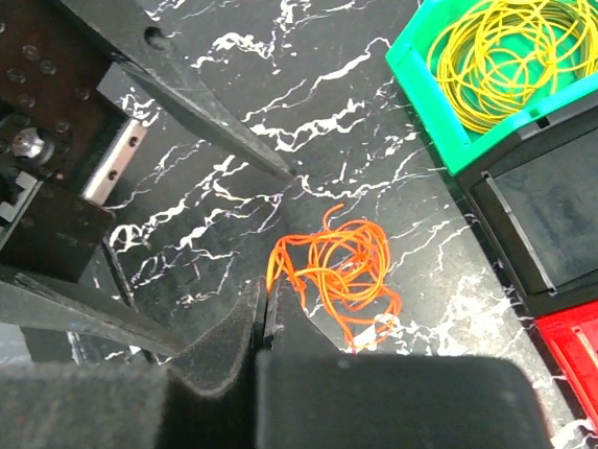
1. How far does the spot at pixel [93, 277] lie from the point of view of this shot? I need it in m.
0.456 meters
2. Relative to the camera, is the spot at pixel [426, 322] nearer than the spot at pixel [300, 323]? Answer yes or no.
no
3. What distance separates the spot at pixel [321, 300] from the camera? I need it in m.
0.394 meters
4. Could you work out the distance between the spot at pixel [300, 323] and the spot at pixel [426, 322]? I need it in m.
0.295 meters
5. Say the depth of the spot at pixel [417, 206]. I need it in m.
0.389 meters
